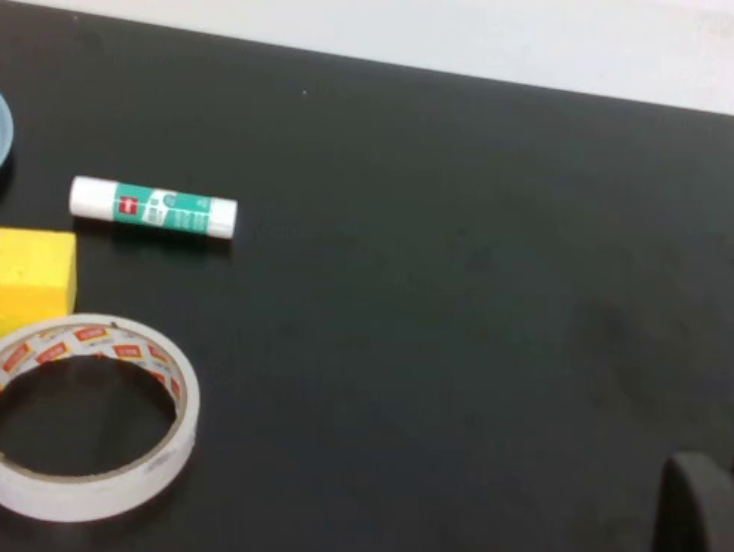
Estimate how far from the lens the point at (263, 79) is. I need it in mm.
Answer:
Close to 616 mm.
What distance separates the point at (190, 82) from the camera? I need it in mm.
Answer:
The depth is 594 mm.
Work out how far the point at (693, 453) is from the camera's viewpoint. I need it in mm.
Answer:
Roughly 444 mm.
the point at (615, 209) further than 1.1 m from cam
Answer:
no
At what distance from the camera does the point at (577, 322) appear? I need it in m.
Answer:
Around 0.498 m.
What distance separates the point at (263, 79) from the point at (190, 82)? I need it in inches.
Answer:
Around 2.0 in, point to point.
